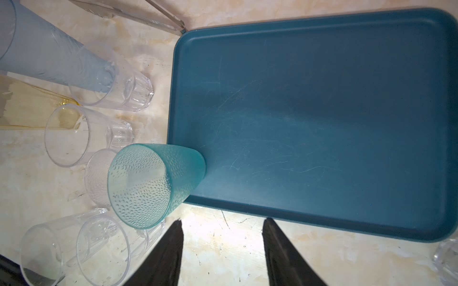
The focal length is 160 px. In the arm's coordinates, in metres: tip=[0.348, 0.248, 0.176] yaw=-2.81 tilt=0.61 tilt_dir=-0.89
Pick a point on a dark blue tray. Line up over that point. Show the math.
Dark blue tray: pixel (314, 108)
Spot straight below the gripper: (247, 184)
Offset right in the image ≈ 0.097 m
Offset up in the image ≈ 0.106 m
Image right, in the arm's axes = (cos(yaw), sin(yaw)) = (cos(-2.81), sin(-2.81)) = (-0.946, -0.326)
Image up, in the arm's axes = (-sin(yaw), cos(yaw)) = (0.326, -0.946)
Move = offset right · image right + offset up · image up = 0.097 · (-0.946, -0.326) + 0.106 · (0.326, -0.946) = (-0.057, -0.132) m
Target = tip + move = (0.348, 0.248) + (-0.057, -0.132) = (0.291, 0.116) m
Length of the move = √((-0.057)² + (-0.132)²) = 0.144 m
Lined up to begin with (within 0.02 m)? 0.144 ≥ 0.02, so no
